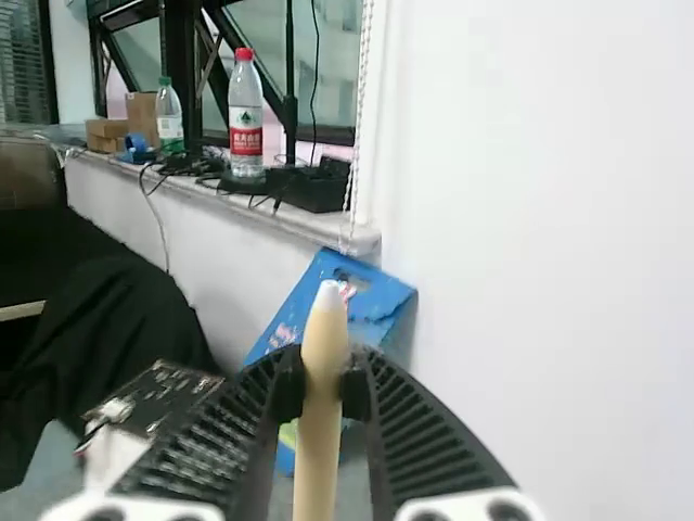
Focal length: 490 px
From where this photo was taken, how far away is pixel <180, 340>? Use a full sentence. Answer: Along the camera's viewing axis, pixel <180, 340> is 852 mm out.
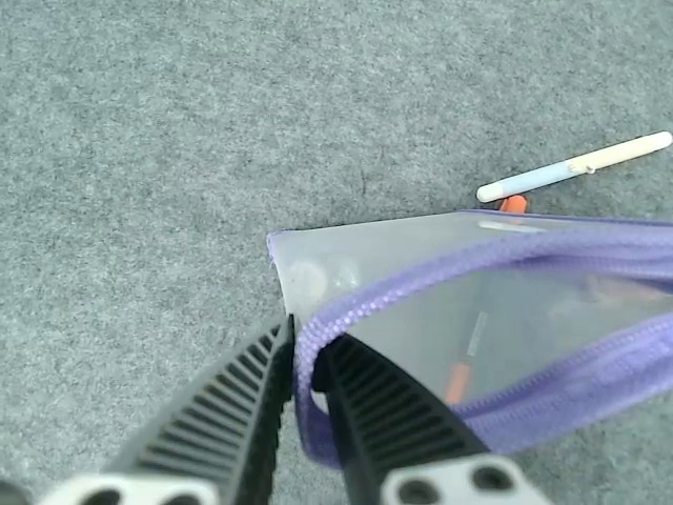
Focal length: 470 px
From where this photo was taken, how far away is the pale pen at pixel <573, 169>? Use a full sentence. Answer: Along the camera's viewing axis, the pale pen at pixel <573, 169> is 314 mm out.
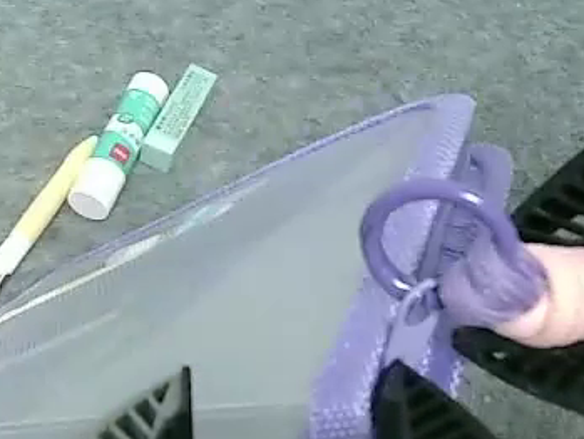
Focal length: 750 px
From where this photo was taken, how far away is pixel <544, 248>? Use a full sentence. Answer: Along the camera's viewing axis, pixel <544, 248> is 136 mm out.
